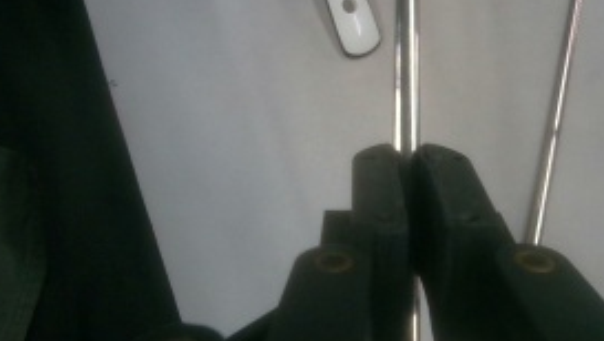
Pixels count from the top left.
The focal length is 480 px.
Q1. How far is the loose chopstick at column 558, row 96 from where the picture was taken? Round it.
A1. About 8 inches.

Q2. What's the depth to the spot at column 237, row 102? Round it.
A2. About 8 inches.

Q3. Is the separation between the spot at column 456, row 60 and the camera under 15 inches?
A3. Yes.

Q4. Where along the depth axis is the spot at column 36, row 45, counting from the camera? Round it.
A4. About 8 inches.

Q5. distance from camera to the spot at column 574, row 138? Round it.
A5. About 8 inches.

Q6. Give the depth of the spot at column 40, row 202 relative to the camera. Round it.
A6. About 9 inches.

